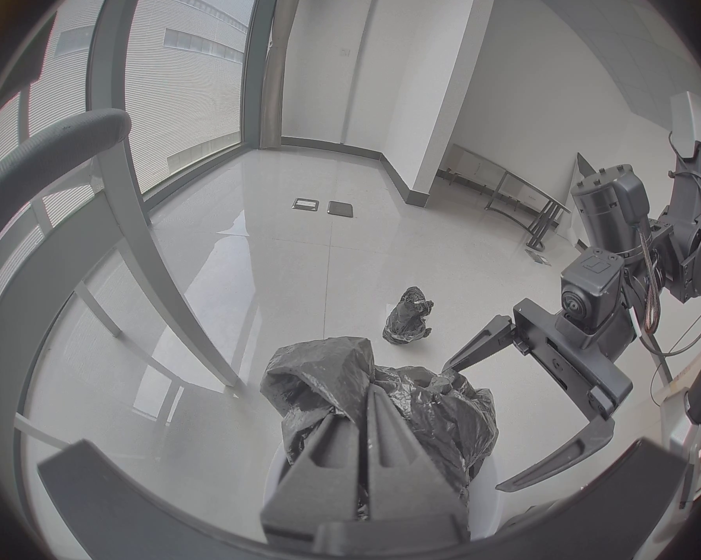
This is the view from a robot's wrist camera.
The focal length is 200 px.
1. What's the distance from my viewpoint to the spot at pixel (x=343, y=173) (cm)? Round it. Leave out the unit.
143
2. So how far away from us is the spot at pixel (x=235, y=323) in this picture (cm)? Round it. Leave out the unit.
45
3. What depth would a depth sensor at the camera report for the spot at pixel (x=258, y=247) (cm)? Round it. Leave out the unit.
66
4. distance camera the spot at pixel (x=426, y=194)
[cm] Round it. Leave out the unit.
118
